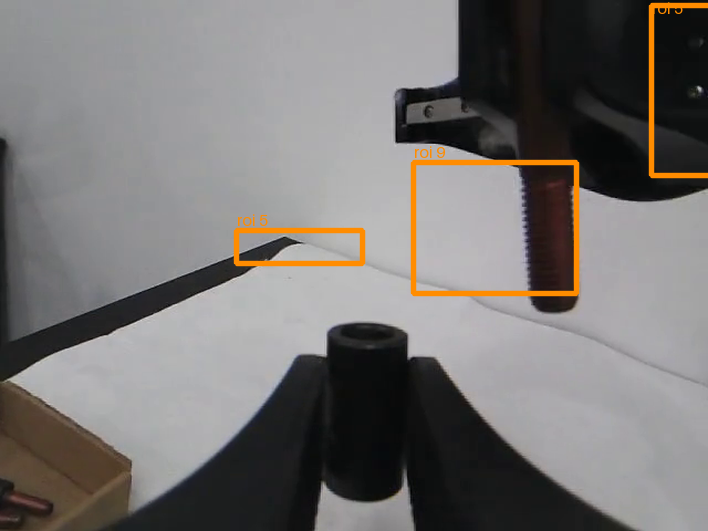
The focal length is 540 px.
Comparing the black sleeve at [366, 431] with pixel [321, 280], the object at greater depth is pixel [321, 280].
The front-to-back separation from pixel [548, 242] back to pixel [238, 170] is 79.3 centimeters.
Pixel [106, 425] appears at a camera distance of 44.4 centimeters.
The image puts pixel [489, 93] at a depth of 10.0 centimeters.
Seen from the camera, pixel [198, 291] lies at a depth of 67.8 centimeters.
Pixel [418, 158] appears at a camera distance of 74.0 centimeters.
